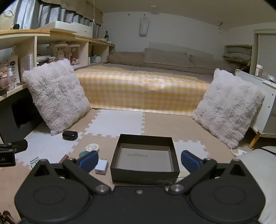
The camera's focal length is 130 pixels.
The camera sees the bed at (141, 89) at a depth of 0.74 m.
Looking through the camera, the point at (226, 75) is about 0.59 m away.
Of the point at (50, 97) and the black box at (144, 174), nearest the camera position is the black box at (144, 174).
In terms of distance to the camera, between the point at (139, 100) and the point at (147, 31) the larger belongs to the point at (147, 31).
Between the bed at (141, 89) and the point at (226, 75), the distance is 0.52 m.
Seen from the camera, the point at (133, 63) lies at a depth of 1.69 m.
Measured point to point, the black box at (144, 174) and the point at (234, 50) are 2.31 m apart.
